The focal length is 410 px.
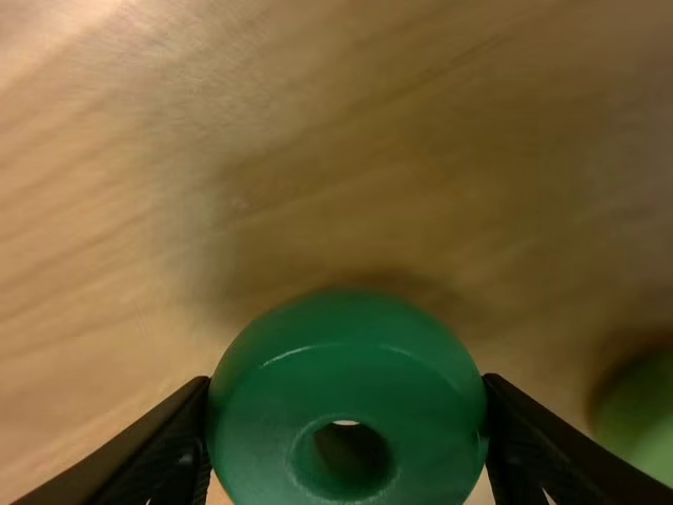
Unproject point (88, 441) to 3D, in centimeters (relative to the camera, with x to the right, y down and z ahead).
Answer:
(-7.9, 6.0, 12.7)

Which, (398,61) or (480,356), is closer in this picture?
(398,61)

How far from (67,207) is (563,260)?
12.2cm

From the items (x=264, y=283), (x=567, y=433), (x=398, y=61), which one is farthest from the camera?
(x=264, y=283)

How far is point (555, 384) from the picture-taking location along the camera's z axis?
12.1 cm

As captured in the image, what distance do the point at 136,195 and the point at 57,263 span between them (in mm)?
29

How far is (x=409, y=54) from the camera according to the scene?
0.278ft

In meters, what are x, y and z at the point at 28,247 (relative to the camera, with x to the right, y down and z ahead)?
(-0.077, -0.001, 0.100)

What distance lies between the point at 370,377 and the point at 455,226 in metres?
0.05

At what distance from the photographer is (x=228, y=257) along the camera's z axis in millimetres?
102

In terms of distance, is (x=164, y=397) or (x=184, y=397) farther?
(x=164, y=397)

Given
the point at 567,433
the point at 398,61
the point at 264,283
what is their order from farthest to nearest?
the point at 264,283 > the point at 398,61 > the point at 567,433

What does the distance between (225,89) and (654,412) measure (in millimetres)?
129

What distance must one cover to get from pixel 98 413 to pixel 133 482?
7.9cm

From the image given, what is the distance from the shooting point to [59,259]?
0.10 metres

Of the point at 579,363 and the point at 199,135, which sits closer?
the point at 199,135

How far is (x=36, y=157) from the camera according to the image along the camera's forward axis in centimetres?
9.2

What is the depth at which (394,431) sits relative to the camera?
73mm

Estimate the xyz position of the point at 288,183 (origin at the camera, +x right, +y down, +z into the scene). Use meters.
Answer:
(-0.012, -0.015, 0.095)

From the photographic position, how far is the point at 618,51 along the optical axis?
85mm

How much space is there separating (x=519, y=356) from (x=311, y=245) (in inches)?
2.67

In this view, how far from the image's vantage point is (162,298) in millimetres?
107

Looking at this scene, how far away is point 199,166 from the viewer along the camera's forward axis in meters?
0.09
